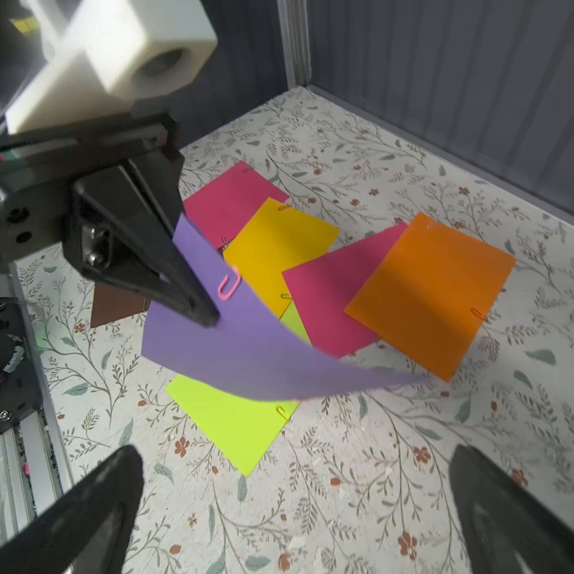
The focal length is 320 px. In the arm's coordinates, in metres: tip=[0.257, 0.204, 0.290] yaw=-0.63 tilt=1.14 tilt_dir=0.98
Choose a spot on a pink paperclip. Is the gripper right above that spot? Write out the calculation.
Pink paperclip: at (223, 295)
Spot straight below the gripper: (326, 529)
Error right in the picture: about -0.041 m
Error up in the picture: about 0.073 m
Picture right, in the arm's axes = (cos(yaw), sin(yaw)) = (cos(-0.63), sin(-0.63)) = (0.808, -0.589)
Picture up, in the arm's axes = (-sin(yaw), cos(yaw)) = (0.589, 0.808)
Move = error right * picture right + error up * picture up = -0.041 * (0.808, -0.589) + 0.073 * (0.589, 0.808) = (0.010, 0.083) m
Goal = tip + move = (0.257, 0.204) + (0.010, 0.083) = (0.267, 0.287) m
Distance to move = sqrt(0.010^2 + 0.083^2) = 0.084 m
Lined up (within 0.02 m)? 0.084 >= 0.02, so no
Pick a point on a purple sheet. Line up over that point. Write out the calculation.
Purple sheet: at (245, 355)
Spot straight below the gripper: (326, 529)
Error right in the picture: about -0.037 m
Error up in the picture: about 0.061 m
Picture right, in the arm's axes = (cos(yaw), sin(yaw)) = (cos(-0.63), sin(-0.63)) = (0.808, -0.589)
Picture up, in the arm's axes = (-sin(yaw), cos(yaw)) = (0.589, 0.808)
Move = error right * picture right + error up * picture up = -0.037 * (0.808, -0.589) + 0.061 * (0.589, 0.808) = (0.006, 0.071) m
Goal = tip + move = (0.257, 0.204) + (0.006, 0.071) = (0.263, 0.275) m
Distance to move = sqrt(0.006^2 + 0.071^2) = 0.071 m
Lined up to begin with (within 0.02 m)? 0.071 >= 0.02, so no
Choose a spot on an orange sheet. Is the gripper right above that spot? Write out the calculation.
Orange sheet: at (424, 302)
Spot straight below the gripper: (326, 529)
Error right in the picture: about 0.141 m
Error up in the picture: about 0.230 m
Picture right, in the arm's axes = (cos(yaw), sin(yaw)) = (cos(-0.63), sin(-0.63)) = (0.808, -0.589)
Picture up, in the arm's axes = (-sin(yaw), cos(yaw)) = (0.589, 0.808)
Move = error right * picture right + error up * picture up = 0.141 * (0.808, -0.589) + 0.230 * (0.589, 0.808) = (0.249, 0.103) m
Goal = tip + move = (0.257, 0.204) + (0.249, 0.103) = (0.506, 0.307) m
Distance to move = sqrt(0.249^2 + 0.103^2) = 0.269 m
Lined up (within 0.02 m)? 0.269 >= 0.02, so no
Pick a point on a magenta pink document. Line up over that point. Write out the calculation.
Magenta pink document: at (325, 281)
Spot straight below the gripper: (326, 529)
Error right in the picture: about 0.010 m
Error up in the picture: about 0.271 m
Picture right, in the arm's axes = (cos(yaw), sin(yaw)) = (cos(-0.63), sin(-0.63)) = (0.808, -0.589)
Picture up, in the arm's axes = (-sin(yaw), cos(yaw)) = (0.589, 0.808)
Move = error right * picture right + error up * picture up = 0.010 * (0.808, -0.589) + 0.271 * (0.589, 0.808) = (0.168, 0.213) m
Goal = tip + move = (0.257, 0.204) + (0.168, 0.213) = (0.425, 0.417) m
Distance to move = sqrt(0.168^2 + 0.213^2) = 0.271 m
Lined up to begin with (within 0.02 m)? 0.271 >= 0.02, so no
